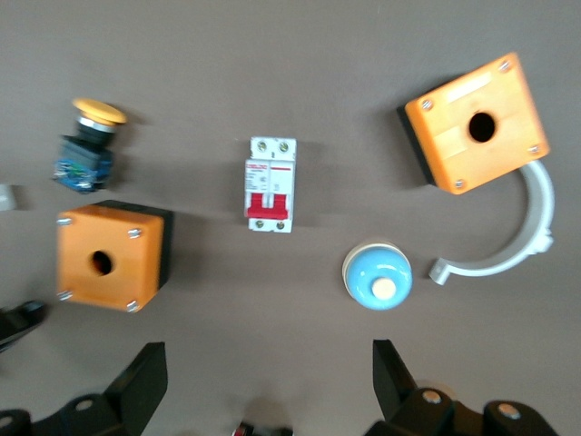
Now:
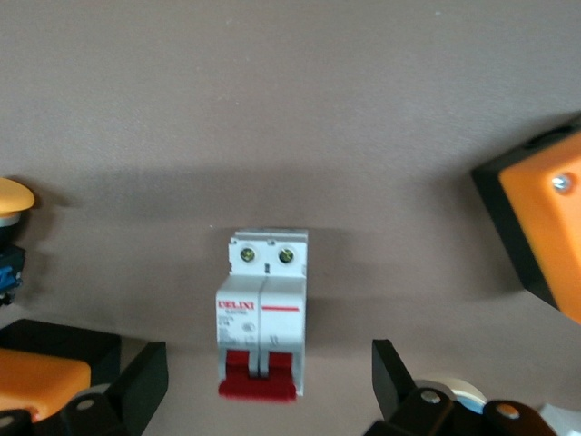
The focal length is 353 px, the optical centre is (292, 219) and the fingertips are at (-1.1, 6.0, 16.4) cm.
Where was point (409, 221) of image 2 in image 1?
[359, 139]
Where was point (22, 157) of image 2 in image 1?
[115, 91]
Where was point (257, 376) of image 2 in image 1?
[267, 206]
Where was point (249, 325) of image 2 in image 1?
[264, 178]
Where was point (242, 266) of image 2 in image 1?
[259, 153]
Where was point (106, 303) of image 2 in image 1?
[167, 190]
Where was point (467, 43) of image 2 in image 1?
[396, 28]
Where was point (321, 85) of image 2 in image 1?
[307, 51]
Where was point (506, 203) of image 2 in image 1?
[408, 123]
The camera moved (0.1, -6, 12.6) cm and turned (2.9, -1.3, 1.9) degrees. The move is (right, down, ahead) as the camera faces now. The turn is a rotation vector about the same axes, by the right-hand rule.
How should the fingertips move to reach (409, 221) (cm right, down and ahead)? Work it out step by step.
In image 1: (359, 139)
Lens distortion: small
With the camera's turn undone = (359, 139) rotated by (-2.9, 1.3, -1.9) degrees = (364, 155)
Shift in y = 155 - 221 = -66 px
Pixels from centre = 155 - 219 = -64 px
Depth = (focal length · move down - pixels from centre · move ahead) / shift = (353 · (-6) - (-64) · 12.6) / (-66) = (-2118 - (-806.4)) / (-66) = -1311.6 / (-66) = 19.9 cm
Right of the camera = (x - centre x) · depth / focal length = (409 - 292) · 19.9 / 353 = 6.6 cm
Down from the camera = (y - centre y) · depth / focal length = (221 - 219) · 19.9 / 353 = 0.1 cm
From the fingertips = (right, down, depth) - fingertips = (6.6, 0.1, 19.9) - (-1.1, 6.0, 16.4) = (7.7, -5.9, 3.5) cm
Would the fingertips close on that exact spot? no
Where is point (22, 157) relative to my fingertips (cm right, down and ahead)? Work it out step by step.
In image 1: (115, 91)
Lens distortion: small
With the camera's turn undone = (115, 91) rotated by (-2.9, 1.3, -1.9) degrees = (124, 118)
Shift in x = 124 - 22 = 102 px
Pixels from centre = 124 - 292 = -168 px
Depth = (focal length · move right - pixels from centre · move ahead) / shift = (353 · 0.1 - (-168) · 12.6) / 102 = (35.3 - (-2116.8)) / 102 = 2152.1 / 102 = 21.1 cm
Right of the camera ≈ -16.4 cm
Down from the camera ≈ -3.8 cm
From the fingertips = (right, down, depth) - fingertips = (-16.4, -3.8, 21.1) - (-1.1, 6.0, 16.4) = (-15.3, -9.8, 4.7) cm
Would the fingertips close on that exact spot? no
